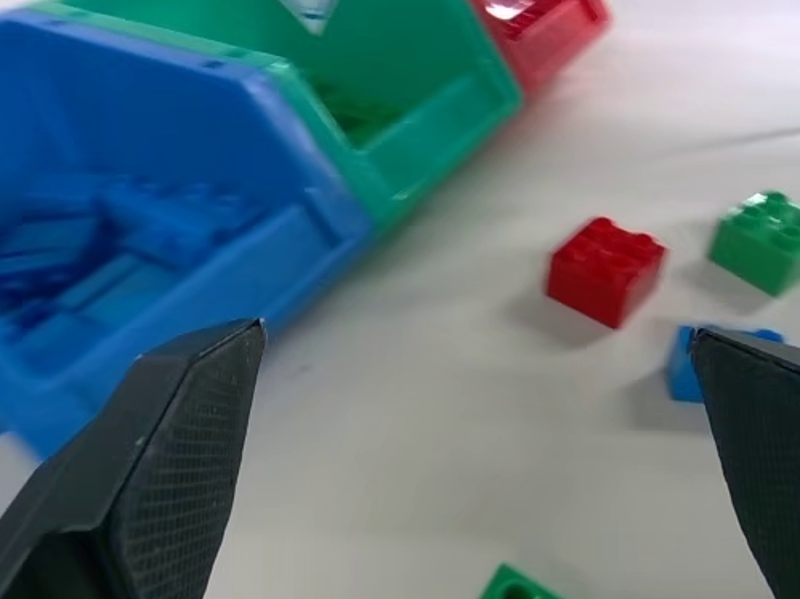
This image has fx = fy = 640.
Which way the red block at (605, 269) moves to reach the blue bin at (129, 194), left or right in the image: left.
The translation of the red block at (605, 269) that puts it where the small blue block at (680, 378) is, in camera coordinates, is 1.8 cm right, 3.6 cm down and 2.1 cm back.
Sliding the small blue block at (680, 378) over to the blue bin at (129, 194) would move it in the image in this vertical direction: up.
